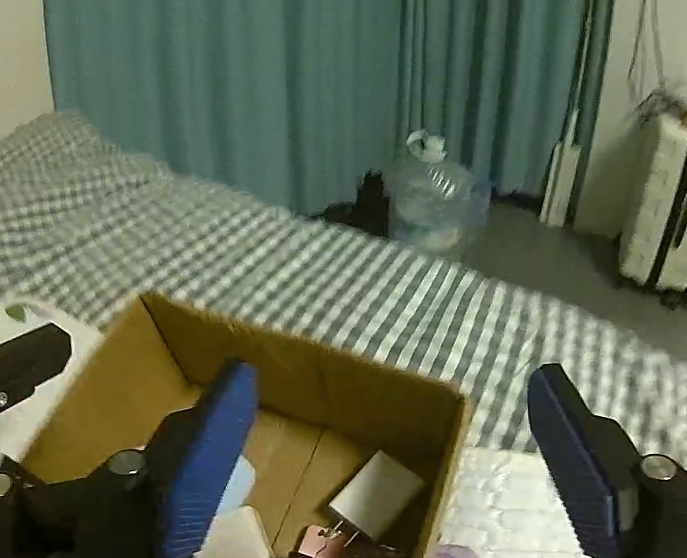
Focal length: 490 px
Prompt: In this image, which is closer: the surface at (478, 140) or the surface at (127, 292)?
Response: The surface at (127, 292) is nearer the lens.

Prompt: Report the point-to-point distance between the surface at (158, 206) and the surface at (478, 140).
Response: About 1782 mm, straight-line.

Prompt: What depth would a depth sensor at the camera report for the surface at (573, 272)?
Response: Depth: 1698 mm.

Prompt: need distance the surface at (573, 272) to the surface at (651, 142)
Response: Best guess: 586 mm.

